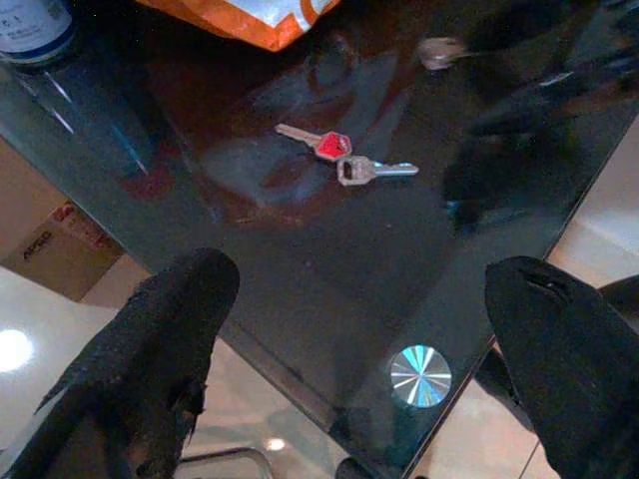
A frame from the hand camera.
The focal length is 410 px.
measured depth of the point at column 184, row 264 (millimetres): 81
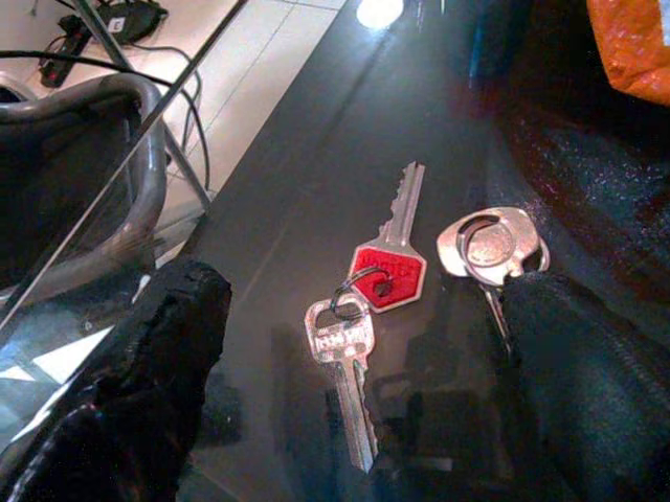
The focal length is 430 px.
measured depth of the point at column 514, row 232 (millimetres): 123
